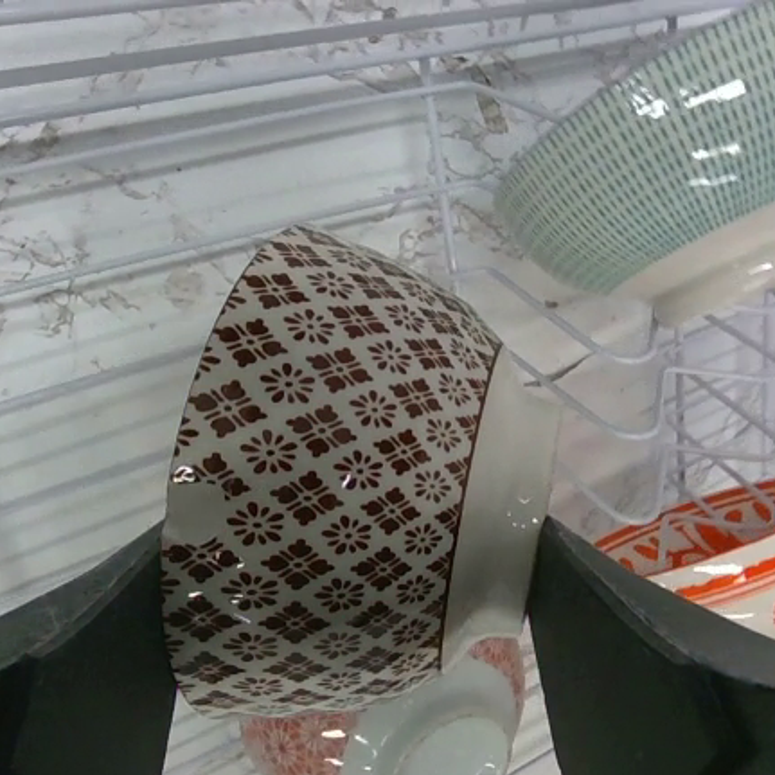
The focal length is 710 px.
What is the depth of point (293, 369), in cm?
12.3
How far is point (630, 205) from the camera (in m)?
0.180
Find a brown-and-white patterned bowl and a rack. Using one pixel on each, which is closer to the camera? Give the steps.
Brown-and-white patterned bowl: pixel (360, 486), depth ≈ 12.0 cm
Rack: pixel (703, 430), depth ≈ 36.6 cm
Depths: 12.0 < 36.6
Closer to the camera: brown-and-white patterned bowl
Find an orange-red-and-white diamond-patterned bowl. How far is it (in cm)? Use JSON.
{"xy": [759, 552], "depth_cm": 20.9}
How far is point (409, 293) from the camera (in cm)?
14.2
